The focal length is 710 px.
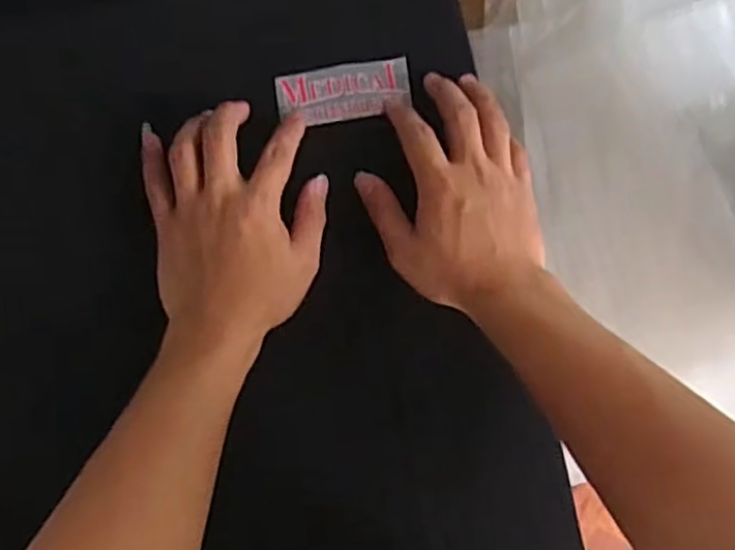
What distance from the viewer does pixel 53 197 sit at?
540mm

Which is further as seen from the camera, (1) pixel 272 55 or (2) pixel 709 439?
(1) pixel 272 55

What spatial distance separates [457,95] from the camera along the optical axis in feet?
1.566

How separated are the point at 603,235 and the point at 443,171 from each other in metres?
0.213

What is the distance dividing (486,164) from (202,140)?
0.597ft

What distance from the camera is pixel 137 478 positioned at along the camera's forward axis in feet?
1.148

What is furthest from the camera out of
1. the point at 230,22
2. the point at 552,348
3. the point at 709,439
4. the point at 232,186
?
the point at 230,22

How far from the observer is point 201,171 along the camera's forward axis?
451 mm

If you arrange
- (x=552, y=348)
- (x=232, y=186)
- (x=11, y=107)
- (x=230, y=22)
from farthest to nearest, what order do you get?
(x=230, y=22) > (x=11, y=107) > (x=232, y=186) > (x=552, y=348)

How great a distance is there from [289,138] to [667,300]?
1.121 feet

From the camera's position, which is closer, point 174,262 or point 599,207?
point 174,262

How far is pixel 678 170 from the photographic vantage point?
1.889 feet

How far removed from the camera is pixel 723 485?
0.334 meters

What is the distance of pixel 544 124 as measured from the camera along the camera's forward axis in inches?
23.62

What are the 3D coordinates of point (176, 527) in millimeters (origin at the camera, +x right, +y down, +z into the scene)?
(-99, 131, 357)

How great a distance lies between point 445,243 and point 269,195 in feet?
0.377

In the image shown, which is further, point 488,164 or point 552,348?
point 488,164

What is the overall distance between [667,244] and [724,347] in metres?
0.097

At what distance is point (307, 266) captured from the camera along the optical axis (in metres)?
0.459

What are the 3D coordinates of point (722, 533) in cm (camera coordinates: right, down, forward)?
(16.5, 12.2, 33.2)

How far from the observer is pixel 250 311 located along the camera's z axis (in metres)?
0.431

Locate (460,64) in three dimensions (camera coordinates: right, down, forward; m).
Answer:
(0.068, -0.155, 0.535)

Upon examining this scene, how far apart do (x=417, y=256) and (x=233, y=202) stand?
0.121m
